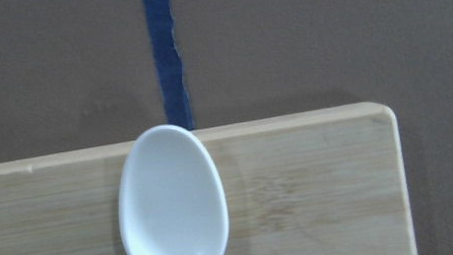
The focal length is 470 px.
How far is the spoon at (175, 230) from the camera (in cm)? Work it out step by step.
True span: about 3.3 cm
Edge pixels: (120, 230), (229, 230)
Span in the image = 229 - 120 = 109 px
Distance from the camera = focal length * true span / span in the image = 470 * 3.3 / 109 = 14.2 cm
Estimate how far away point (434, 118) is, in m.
0.16
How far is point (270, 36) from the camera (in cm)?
16.6
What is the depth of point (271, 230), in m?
0.15
